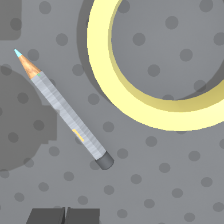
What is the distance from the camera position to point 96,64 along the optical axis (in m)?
0.16

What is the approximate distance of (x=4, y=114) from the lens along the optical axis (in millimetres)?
195

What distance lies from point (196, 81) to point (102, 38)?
65 millimetres

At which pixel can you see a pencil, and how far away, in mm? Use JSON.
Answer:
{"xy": [66, 113], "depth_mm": 181}

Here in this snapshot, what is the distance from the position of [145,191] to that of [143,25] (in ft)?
0.36

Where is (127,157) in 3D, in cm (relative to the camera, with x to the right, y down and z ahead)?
(1.0, 3.0, 19.7)

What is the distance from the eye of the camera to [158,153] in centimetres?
19.5

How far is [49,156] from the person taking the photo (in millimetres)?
202

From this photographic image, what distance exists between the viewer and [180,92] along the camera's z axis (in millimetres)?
181

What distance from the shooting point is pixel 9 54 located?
18.2cm

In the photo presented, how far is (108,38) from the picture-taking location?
0.16 m

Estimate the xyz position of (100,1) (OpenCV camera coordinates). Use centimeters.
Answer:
(-0.6, -5.5, 14.6)

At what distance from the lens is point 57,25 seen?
0.572 ft
